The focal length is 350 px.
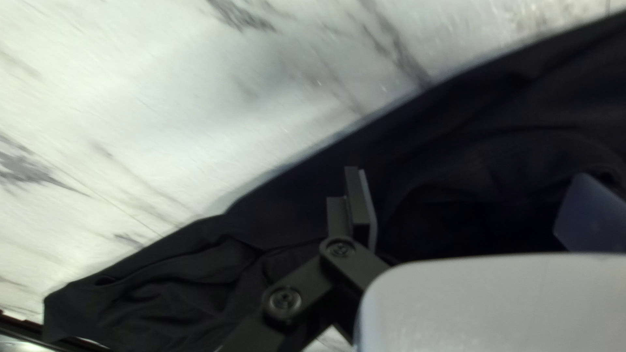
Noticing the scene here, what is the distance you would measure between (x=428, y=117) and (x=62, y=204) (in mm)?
259

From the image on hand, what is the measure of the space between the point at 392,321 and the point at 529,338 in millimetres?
23

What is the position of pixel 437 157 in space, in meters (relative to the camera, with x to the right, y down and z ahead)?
(0.066, -0.015, 0.190)

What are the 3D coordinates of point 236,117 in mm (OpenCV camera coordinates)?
(-44, -37, 198)

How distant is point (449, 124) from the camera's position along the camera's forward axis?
0.615 feet

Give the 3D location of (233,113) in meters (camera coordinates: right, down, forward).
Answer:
(-0.045, -0.040, 0.195)

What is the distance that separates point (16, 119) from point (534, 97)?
27.6 centimetres

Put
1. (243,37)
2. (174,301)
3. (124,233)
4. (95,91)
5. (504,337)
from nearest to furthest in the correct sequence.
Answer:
(504,337) < (243,37) < (95,91) < (124,233) < (174,301)

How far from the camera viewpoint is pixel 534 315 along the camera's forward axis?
0.213 ft

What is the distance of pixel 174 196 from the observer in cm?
24.9

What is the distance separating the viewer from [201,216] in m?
0.266

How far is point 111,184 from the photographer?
240 mm

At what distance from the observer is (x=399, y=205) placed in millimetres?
207

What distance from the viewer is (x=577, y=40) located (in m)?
0.157

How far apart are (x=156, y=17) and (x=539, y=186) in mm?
202

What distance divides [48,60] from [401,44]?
17.2 cm

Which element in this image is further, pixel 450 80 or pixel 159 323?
pixel 159 323

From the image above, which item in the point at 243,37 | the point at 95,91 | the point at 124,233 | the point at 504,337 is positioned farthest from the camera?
the point at 124,233

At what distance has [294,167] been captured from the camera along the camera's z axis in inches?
8.73

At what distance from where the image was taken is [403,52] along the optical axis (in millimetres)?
168

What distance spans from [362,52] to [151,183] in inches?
6.44

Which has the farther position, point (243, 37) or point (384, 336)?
point (243, 37)

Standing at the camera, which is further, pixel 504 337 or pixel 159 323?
pixel 159 323
